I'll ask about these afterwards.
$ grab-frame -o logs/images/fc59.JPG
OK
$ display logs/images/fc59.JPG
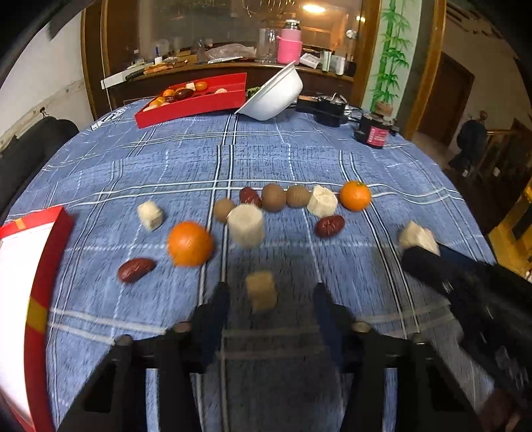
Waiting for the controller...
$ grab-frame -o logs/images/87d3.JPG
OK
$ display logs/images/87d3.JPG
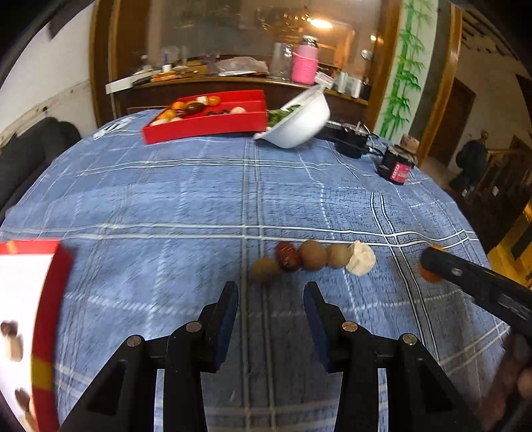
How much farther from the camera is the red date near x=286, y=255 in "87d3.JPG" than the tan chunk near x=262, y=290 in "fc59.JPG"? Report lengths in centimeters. 4.2 centimetres.
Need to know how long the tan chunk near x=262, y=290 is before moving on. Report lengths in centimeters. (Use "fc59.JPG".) 2.5 centimetres.
